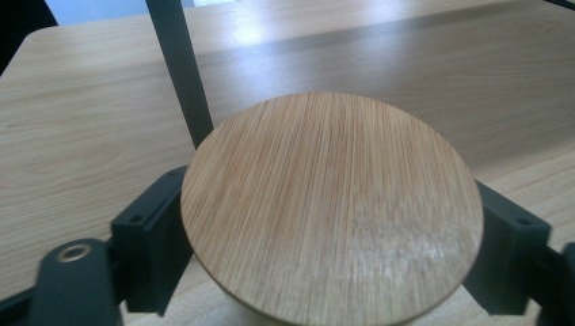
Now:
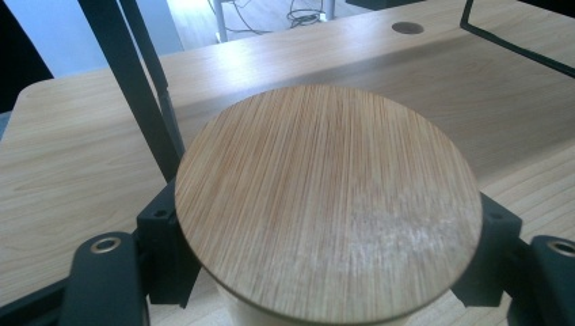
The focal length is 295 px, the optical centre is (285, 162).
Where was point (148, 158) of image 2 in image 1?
[159, 102]
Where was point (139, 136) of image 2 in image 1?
[150, 81]
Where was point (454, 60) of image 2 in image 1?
[514, 22]
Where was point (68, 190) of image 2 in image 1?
[66, 130]
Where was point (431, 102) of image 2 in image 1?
[490, 61]
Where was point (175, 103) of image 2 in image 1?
[196, 52]
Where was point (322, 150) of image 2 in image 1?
moved
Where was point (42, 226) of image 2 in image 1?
[32, 164]
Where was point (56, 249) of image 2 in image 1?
[44, 189]
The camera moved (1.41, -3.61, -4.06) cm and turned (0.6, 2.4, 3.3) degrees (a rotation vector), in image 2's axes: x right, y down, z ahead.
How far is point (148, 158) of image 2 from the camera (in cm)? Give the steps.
Match in image 1: (159, 102)
Lens distortion: small
With the camera's turn undone = (159, 102) rotated by (-0.6, -2.4, -3.3) degrees = (141, 112)
Shift in y = 112 − 158 = -46 px
Pixels from centre = 112 − 162 = -50 px
Depth = (focal length × move down − pixels from centre × move ahead) ÷ shift = (295 × (-3.61) − (-50) × (-4.06)) ÷ (-46) = (-1064.95 − 203) ÷ (-46) = -1267.95 ÷ (-46) = 27.6 cm
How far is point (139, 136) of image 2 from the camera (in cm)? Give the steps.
Match in image 1: (150, 81)
Lens distortion: small
With the camera's turn undone = (150, 81) rotated by (-0.6, -2.4, -3.3) degrees = (131, 91)
Shift in y = 91 − 136 = -45 px
Pixels from centre = 91 − 162 = -71 px
Depth = (focal length × move down − pixels from centre × move ahead) ÷ shift = (295 × (-3.61) − (-71) × (-4.06)) ÷ (-45) = (-1064.95 − 288.26) ÷ (-45) = -1353.21 ÷ (-45) = 30.1 cm
